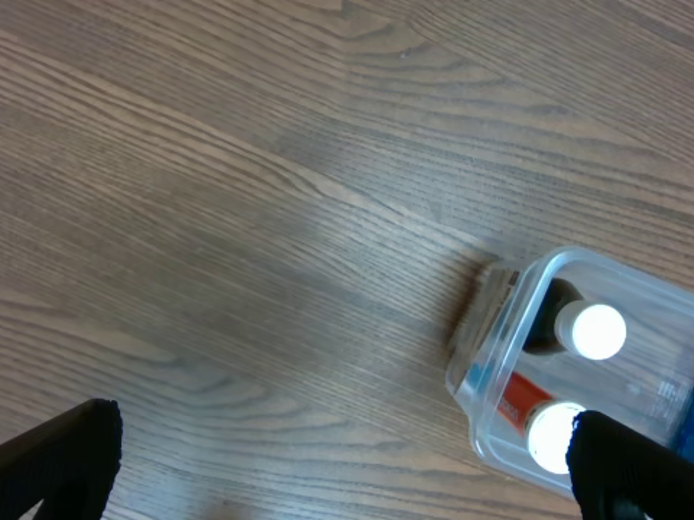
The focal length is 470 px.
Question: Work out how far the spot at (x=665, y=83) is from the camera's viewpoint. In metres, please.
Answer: 0.365 m

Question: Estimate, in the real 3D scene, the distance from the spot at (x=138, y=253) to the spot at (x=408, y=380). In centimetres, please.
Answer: 21.9 cm

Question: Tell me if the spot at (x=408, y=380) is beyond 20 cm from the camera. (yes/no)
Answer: yes

